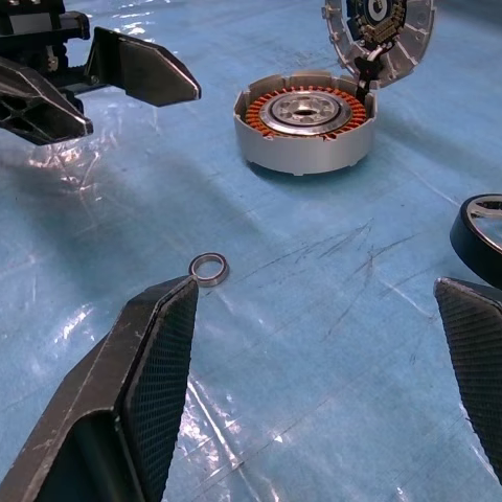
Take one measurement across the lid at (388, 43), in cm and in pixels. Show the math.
Real size ≈ 6.3 cm
Opposite edges: (333, 43), (428, 43)
Size in the image = 428 - 333 = 95 px
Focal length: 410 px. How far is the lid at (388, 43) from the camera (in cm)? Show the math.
Depth = focal length × real size / size in the image = 410 × 6.3 / 95 = 27.2 cm
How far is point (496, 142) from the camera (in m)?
0.29
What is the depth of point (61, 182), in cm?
27.1
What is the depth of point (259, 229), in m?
0.23
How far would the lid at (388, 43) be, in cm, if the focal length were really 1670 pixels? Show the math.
Depth = focal length × real size / size in the image = 1670 × 6.3 / 95 = 110.7 cm
